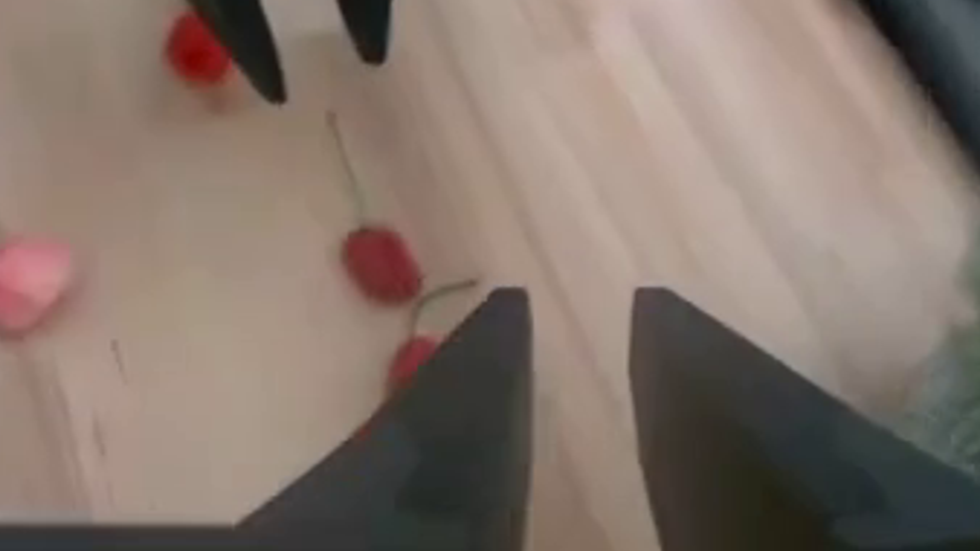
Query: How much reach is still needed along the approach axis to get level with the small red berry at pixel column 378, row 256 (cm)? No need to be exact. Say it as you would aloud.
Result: eighteen centimetres
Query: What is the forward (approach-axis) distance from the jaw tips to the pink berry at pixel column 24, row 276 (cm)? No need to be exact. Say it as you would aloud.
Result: thirteen centimetres
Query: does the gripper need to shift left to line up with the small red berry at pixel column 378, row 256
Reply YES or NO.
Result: YES
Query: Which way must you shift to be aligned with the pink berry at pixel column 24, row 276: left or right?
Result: left
